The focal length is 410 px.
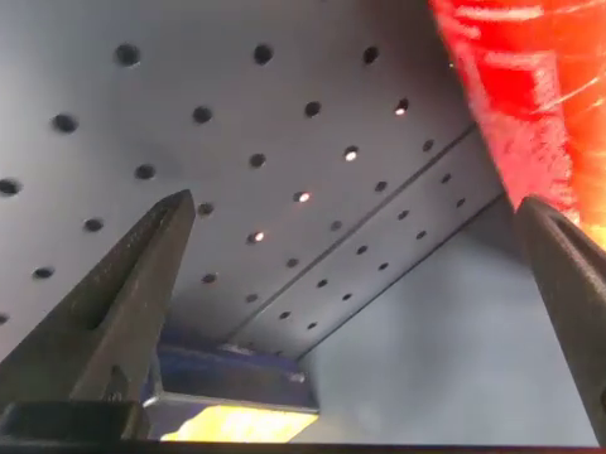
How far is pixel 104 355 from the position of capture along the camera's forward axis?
0.252 feet

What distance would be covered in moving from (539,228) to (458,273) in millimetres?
83

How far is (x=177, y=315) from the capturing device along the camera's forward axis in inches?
6.60

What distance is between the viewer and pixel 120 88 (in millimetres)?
106

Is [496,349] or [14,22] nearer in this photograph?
[14,22]

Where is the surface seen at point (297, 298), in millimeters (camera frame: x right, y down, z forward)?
(-2, 33, 188)

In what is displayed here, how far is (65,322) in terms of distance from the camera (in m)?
0.08

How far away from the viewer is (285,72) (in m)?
0.12

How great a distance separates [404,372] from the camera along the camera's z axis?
0.19 metres

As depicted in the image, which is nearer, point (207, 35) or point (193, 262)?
point (207, 35)

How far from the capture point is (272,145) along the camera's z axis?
0.13m

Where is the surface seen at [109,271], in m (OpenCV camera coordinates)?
(-0.042, 0.010, 0.093)

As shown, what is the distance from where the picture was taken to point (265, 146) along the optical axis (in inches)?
5.24

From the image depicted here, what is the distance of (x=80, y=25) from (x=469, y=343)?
174 millimetres

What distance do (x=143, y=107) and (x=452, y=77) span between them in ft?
0.33

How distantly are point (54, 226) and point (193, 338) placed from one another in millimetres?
74

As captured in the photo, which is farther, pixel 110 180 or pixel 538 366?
pixel 538 366

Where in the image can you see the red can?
(575,114)
